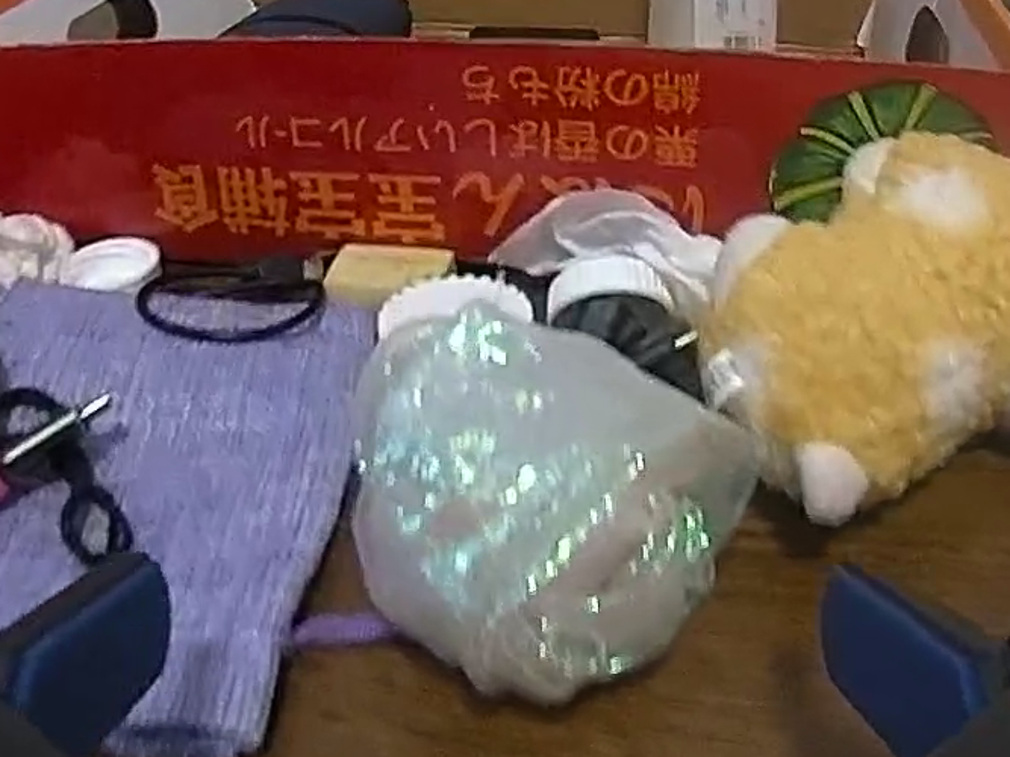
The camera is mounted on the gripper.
If the yellow-and-white plush toy tows the purple knit pouch behind it, which way is the pair heading in the image, right or left?

right

After rotating the image a quarter turn to the right, would the yellow-and-white plush toy sit above or below the purple knit pouch?

below

Which of the purple knit pouch or the yellow-and-white plush toy sits with a smaller gap to the image's upper border?

the yellow-and-white plush toy

